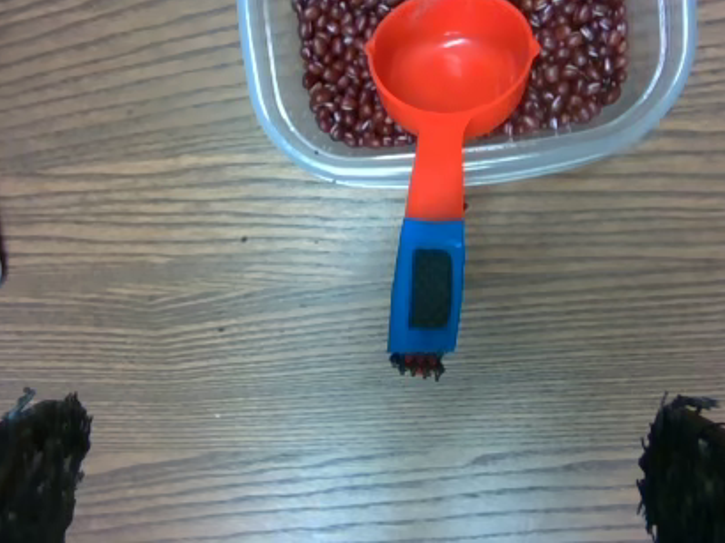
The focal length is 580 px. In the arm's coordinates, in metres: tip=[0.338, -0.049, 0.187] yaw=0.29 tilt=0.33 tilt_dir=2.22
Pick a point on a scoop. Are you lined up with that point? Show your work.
Scoop: at (453, 45)
Spot straight below the gripper: (408, 293)
Offset right in the picture ≈ 0.013 m
Offset up in the picture ≈ 0.091 m
Picture right, in the arm's axes = (cos(yaw), sin(yaw)) = (cos(0.29), sin(0.29)) = (0.958, 0.286)
Picture up, in the arm's axes = (-sin(yaw), cos(yaw)) = (-0.286, 0.958)
Move = offset right × picture right + offset up × picture up = 0.013 × (0.958, 0.286) + 0.091 × (-0.286, 0.958) = (-0.014, 0.091) m
Goal = tip + move = (0.338, -0.049) + (-0.014, 0.091) = (0.324, 0.042) m
Length of the move = √((-0.014)² + 0.091²) = 0.092 m
Lined up (within 0.02 m)? 0.092 ≥ 0.02, so no
